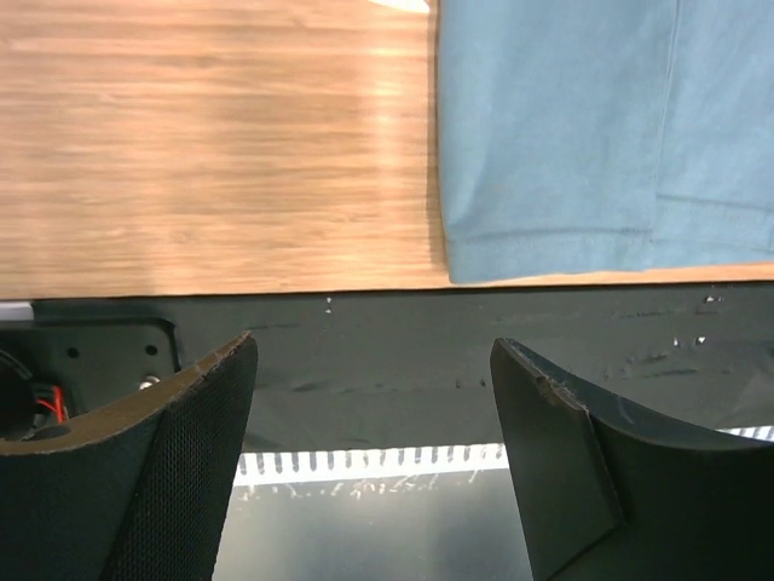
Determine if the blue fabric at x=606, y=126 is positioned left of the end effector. no
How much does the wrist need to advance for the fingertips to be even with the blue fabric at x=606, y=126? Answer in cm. ~14.0 cm
